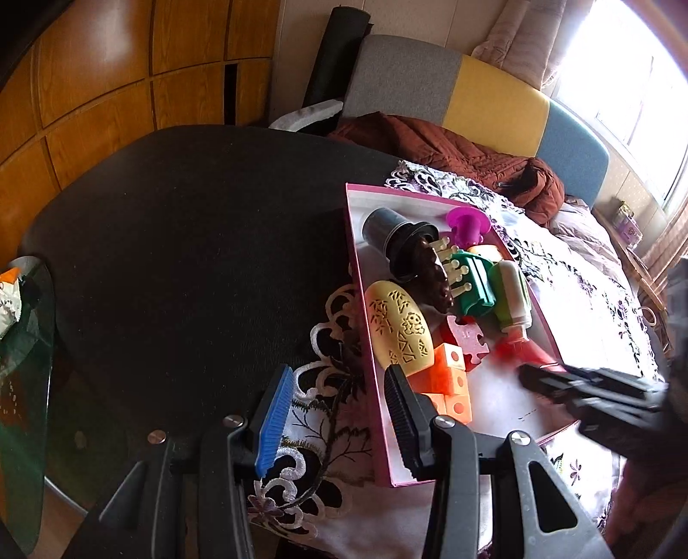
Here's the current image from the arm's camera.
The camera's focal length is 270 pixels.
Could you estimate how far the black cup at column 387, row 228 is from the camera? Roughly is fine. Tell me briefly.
22 cm from the camera.

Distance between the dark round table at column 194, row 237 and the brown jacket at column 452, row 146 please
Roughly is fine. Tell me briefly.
~75 cm

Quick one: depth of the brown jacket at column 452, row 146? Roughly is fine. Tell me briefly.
Estimated at 65 cm.

